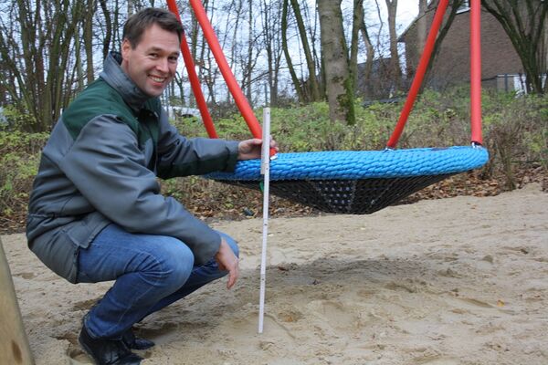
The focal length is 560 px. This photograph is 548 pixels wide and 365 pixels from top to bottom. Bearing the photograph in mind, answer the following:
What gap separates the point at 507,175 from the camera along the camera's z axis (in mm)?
5551

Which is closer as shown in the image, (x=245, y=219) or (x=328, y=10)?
(x=245, y=219)

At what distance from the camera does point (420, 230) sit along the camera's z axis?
4160 millimetres

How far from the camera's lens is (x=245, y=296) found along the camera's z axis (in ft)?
8.84

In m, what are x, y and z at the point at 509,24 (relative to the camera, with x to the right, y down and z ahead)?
(4.61, -3.11, 10.99)

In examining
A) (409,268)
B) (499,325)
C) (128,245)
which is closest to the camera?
(128,245)

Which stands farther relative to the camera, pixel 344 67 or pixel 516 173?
pixel 344 67

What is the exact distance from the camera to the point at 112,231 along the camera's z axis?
1.81 meters

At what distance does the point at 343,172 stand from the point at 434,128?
4870 millimetres

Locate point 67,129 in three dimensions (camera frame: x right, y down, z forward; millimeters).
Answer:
(-646, -167, 1751)

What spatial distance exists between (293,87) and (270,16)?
2.02 meters

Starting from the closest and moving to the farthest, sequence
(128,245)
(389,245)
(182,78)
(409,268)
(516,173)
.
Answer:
(128,245)
(409,268)
(389,245)
(516,173)
(182,78)

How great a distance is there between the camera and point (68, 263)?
183 centimetres

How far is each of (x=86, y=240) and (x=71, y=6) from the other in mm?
8497

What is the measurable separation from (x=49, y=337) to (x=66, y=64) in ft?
27.4

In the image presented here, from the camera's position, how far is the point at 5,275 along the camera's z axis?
1715 mm

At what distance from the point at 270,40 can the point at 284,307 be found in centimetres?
1368

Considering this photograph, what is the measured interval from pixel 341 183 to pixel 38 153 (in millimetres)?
6073

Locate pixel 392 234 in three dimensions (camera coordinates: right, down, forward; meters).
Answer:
(0.87, 0.38, 4.11)

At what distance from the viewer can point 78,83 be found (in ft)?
32.7

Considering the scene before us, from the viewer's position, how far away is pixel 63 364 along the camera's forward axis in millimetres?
1868

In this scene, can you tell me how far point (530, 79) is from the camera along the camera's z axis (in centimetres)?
1095
